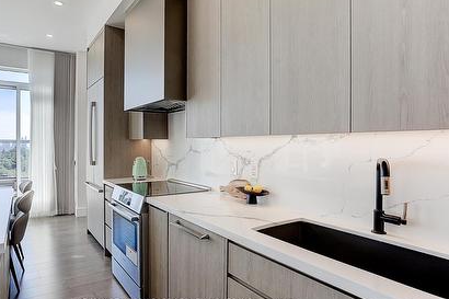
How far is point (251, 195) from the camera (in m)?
1.975
